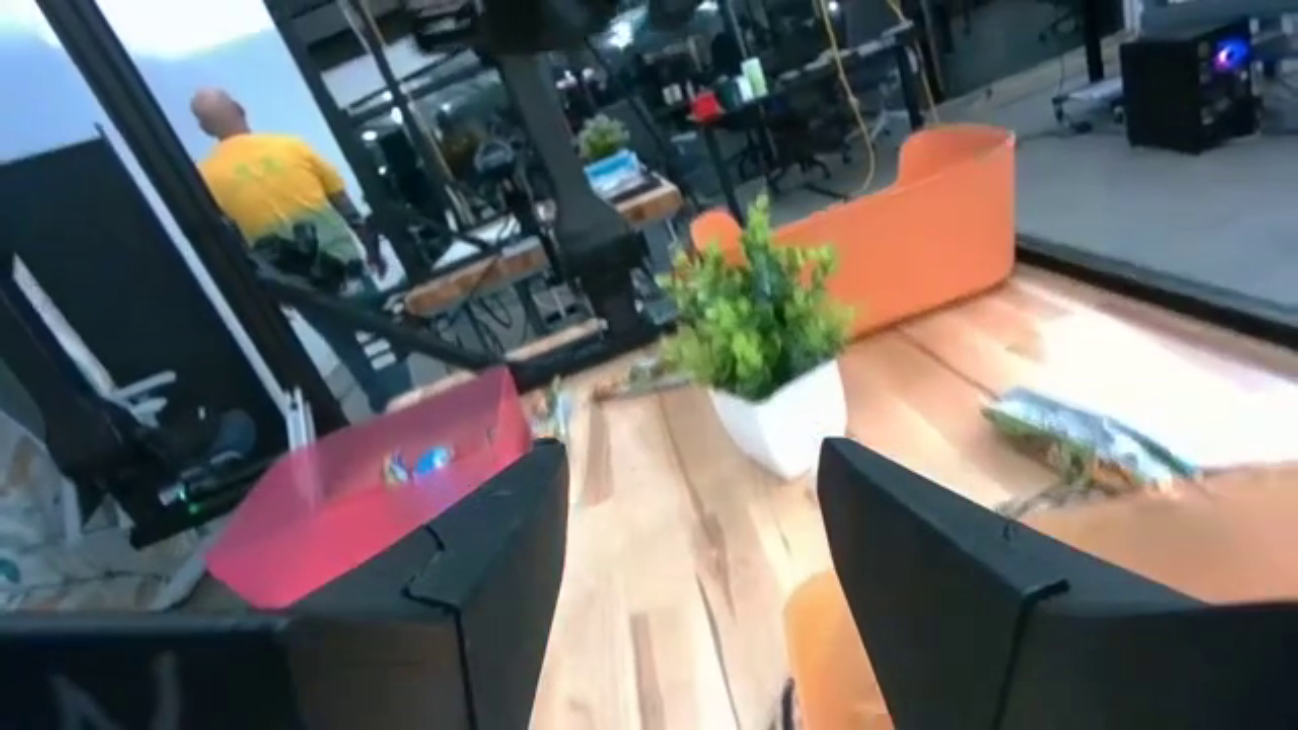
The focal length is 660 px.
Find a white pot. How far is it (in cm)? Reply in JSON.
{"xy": [777, 426], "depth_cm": 40.9}
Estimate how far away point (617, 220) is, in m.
0.714
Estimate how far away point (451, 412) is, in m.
0.673
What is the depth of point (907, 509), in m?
0.078
